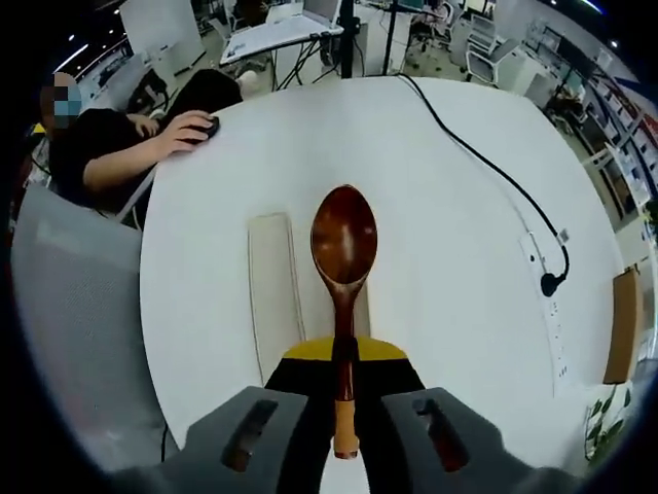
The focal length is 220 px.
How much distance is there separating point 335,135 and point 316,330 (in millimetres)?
279

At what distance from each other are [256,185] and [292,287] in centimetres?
15.2

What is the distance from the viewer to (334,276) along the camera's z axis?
12.6cm

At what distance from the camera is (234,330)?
0.680 feet

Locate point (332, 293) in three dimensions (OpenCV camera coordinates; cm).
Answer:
(-0.4, 3.1, 12.4)

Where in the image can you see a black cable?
(497,169)

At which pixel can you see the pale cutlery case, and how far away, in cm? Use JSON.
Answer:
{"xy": [276, 293], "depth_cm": 22.3}

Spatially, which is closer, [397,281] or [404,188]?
[397,281]

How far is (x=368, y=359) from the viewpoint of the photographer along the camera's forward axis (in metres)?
0.086

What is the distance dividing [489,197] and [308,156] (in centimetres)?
28.1

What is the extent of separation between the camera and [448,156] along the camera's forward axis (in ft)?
0.986

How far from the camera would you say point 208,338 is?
7.97 inches

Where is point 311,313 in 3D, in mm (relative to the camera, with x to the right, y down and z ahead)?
(-30, 75, 215)

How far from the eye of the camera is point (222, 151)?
0.312 metres

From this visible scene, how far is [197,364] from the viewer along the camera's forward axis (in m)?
0.188

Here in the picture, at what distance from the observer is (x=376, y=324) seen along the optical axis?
0.694 feet

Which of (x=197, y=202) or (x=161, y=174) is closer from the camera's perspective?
(x=197, y=202)

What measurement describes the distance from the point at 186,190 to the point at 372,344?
350mm

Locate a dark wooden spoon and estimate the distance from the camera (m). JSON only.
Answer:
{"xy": [343, 271], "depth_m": 0.127}

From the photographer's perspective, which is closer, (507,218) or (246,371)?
(246,371)
